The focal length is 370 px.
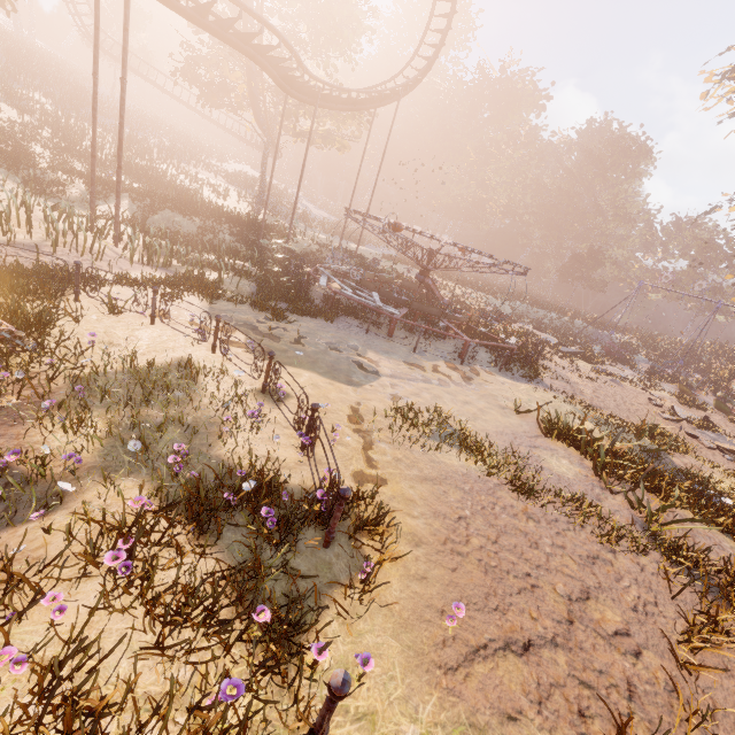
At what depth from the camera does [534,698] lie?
385cm

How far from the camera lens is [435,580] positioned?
484 centimetres

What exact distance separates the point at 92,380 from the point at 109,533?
398cm

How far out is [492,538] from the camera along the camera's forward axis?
5973mm

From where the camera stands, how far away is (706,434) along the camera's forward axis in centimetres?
1641

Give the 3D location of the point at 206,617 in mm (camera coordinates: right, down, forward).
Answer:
(-1546, 2394, 3521)

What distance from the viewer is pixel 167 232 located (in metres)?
16.4

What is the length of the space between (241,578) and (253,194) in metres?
44.9

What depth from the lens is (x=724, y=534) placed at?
8227mm

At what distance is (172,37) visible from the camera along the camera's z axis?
232 feet

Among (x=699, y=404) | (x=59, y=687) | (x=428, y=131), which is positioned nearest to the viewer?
(x=59, y=687)

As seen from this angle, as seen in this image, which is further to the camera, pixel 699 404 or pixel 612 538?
pixel 699 404

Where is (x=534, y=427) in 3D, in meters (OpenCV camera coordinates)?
(4.82, 1.74, 10.60)

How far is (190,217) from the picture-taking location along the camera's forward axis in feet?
73.9

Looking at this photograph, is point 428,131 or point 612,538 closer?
point 612,538

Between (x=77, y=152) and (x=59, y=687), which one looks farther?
(x=77, y=152)

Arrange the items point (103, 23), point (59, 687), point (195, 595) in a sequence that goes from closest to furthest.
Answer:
point (59, 687), point (195, 595), point (103, 23)

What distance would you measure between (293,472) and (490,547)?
3.32 m

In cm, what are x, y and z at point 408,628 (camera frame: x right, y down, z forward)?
(46, 294, 413)

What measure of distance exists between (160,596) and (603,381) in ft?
68.1

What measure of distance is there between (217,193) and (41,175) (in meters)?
17.1

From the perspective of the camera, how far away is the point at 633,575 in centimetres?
606

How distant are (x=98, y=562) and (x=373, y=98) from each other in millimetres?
27767
